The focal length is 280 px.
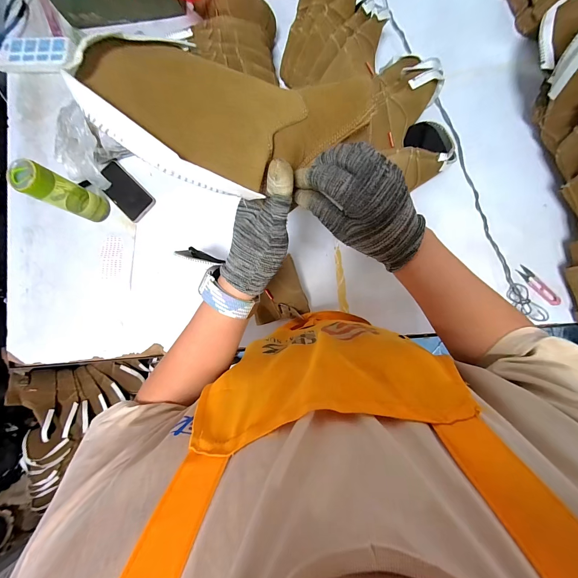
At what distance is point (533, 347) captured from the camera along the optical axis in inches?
10.58

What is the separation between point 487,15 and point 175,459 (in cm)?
100.5

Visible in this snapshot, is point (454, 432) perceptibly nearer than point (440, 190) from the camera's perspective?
Yes

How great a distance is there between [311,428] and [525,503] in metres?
0.121

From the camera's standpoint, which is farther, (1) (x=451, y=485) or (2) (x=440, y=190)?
(2) (x=440, y=190)

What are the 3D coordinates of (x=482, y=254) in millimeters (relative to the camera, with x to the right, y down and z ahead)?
(411, -72, 593)

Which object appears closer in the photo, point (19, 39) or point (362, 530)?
point (362, 530)

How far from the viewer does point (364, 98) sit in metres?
0.270

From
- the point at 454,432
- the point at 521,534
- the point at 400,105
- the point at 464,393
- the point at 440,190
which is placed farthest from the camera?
the point at 440,190

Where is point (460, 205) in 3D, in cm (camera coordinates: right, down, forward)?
(37.4, -18.1, 61.0)

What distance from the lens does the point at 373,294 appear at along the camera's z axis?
2.129 feet

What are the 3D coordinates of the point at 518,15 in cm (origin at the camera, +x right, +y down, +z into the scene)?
(50.0, -59.6, 61.5)

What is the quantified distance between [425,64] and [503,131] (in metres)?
0.240

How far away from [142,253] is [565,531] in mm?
771

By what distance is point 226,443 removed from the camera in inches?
8.13

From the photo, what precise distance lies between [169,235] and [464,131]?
2.421 feet

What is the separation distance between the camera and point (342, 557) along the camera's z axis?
122 mm

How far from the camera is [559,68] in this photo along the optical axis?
469mm

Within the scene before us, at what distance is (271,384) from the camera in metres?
0.264

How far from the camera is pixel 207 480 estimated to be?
0.183 m

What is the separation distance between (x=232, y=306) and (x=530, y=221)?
0.679m

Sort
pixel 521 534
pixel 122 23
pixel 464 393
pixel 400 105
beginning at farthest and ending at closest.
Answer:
pixel 122 23, pixel 400 105, pixel 464 393, pixel 521 534

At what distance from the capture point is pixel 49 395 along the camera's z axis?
1.274 meters
